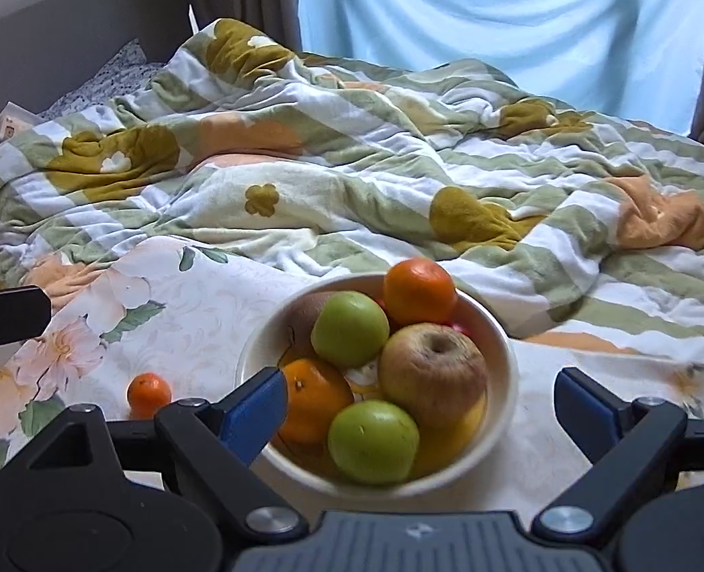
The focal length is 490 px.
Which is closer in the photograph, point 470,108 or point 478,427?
point 478,427

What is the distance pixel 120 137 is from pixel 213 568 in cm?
117.4

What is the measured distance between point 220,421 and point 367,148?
91.7 centimetres

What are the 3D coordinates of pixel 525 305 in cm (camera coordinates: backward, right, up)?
(-60.5, 21.8, -2.6)

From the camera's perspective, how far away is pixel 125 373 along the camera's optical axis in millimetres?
398

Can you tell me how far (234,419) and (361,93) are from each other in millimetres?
994

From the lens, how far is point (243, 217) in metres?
0.852

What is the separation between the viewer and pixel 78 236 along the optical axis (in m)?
0.878

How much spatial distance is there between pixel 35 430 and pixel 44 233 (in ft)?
2.199

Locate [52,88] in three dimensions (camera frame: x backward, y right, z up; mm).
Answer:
(-1163, -874, 534)

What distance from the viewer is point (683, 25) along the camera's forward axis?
1.026 meters

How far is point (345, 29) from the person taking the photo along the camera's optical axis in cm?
155.1

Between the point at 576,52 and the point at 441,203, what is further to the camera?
the point at 576,52

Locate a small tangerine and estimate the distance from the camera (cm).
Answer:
(149,391), 35.4 cm

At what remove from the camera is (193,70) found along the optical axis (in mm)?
1134

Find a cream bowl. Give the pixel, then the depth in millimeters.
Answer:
(500,374), 342 millimeters

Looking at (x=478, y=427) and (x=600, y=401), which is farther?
(x=478, y=427)

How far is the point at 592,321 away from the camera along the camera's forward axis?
2.066 feet

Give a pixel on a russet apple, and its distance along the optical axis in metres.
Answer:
(434, 374), 0.298 metres

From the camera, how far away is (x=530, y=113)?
3.512 ft
